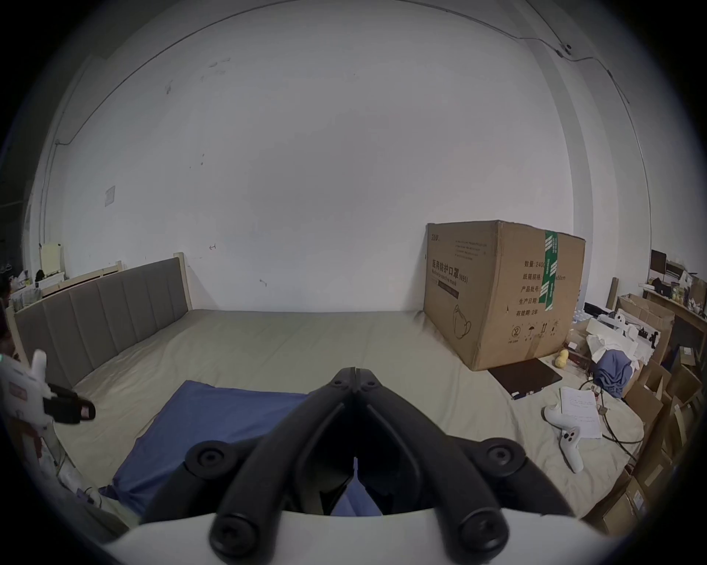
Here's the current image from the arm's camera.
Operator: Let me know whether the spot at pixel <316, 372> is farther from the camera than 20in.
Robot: Yes.
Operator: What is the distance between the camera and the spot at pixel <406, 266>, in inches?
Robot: The spot at pixel <406, 266> sits about 44.8in away.
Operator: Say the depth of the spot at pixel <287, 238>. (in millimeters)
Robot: Roughly 1087mm.
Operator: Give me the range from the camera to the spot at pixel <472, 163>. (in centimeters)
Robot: 97.7cm, roughly.
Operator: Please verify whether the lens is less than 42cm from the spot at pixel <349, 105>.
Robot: No.
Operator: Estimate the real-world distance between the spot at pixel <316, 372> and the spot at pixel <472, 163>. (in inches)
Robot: I get 52.6in.
